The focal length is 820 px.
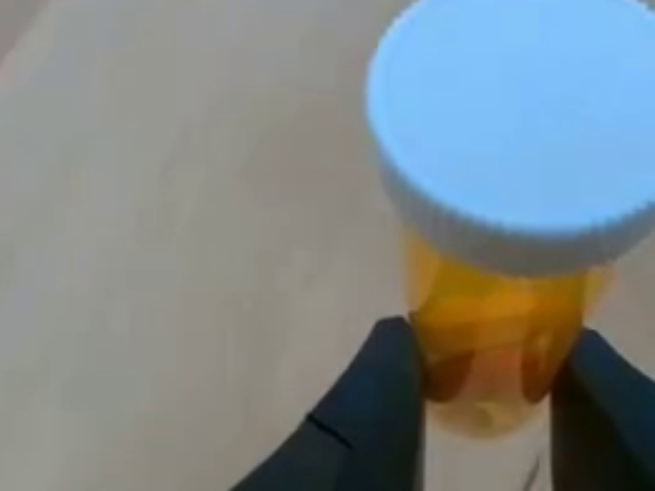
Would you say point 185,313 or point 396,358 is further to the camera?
point 185,313

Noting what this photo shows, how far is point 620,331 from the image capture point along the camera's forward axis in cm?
29.4

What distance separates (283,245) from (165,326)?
0.048m

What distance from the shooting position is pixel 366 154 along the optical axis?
0.304 m

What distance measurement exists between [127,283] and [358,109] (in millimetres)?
105

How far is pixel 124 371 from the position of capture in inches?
10.63

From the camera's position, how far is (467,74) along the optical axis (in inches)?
2.77

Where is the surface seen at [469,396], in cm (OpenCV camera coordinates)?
(1.7, 1.8, 9.8)

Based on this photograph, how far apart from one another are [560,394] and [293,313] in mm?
197

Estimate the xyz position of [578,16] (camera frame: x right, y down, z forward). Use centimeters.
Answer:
(2.3, -2.1, 7.2)

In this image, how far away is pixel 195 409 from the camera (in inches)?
10.58

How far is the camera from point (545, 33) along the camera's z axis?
0.234 feet

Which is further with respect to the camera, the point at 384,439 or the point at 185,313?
the point at 185,313

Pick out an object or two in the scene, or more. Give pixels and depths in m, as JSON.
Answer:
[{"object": "orange bottle", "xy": [515, 245], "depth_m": 0.066}]

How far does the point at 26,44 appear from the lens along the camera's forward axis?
0.989ft

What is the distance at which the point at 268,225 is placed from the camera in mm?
291

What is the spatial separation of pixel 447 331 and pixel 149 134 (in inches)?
8.91

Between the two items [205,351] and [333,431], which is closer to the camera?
[333,431]
